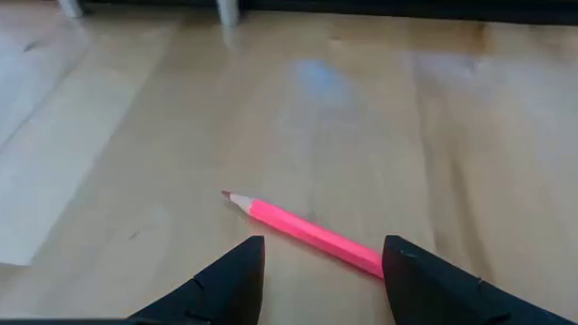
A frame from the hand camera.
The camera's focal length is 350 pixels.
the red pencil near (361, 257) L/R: Right.
